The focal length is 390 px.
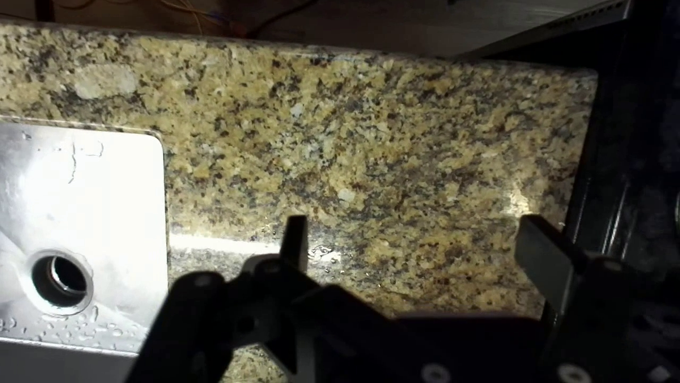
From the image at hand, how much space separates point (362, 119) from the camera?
1.201 ft

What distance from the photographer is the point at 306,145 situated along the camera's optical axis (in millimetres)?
375

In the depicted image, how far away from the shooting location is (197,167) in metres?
0.39

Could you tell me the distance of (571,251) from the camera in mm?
128

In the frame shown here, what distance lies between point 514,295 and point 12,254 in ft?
2.33

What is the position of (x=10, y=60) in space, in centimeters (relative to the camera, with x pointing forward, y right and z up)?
(37.2, -31.6, 12.5)

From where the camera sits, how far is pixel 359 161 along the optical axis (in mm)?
377

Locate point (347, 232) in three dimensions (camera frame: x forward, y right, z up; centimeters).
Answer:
(39.5, 0.5, -4.1)

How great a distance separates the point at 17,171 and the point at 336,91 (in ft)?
1.65

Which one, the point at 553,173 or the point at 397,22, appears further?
the point at 397,22

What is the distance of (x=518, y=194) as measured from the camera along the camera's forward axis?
378 mm

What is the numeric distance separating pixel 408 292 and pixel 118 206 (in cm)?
43.2

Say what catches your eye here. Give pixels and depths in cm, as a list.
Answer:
- sink (117,196): 56.1 cm

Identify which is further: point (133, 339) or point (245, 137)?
point (133, 339)

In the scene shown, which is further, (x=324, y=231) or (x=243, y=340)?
(x=324, y=231)

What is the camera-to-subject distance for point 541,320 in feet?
1.35

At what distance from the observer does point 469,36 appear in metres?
1.22

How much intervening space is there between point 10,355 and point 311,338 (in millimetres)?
762
